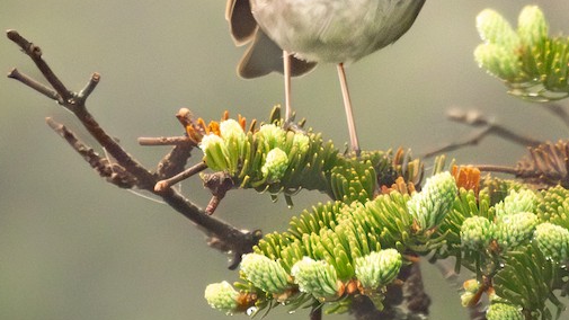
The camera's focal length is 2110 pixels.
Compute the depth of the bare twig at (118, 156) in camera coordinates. 68.6 centimeters
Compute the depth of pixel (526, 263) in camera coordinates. 71.8 centimeters
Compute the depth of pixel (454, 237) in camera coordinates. 71.7 centimeters
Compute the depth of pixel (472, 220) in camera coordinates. 70.8 centimeters
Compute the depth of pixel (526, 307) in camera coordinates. 72.1 centimeters
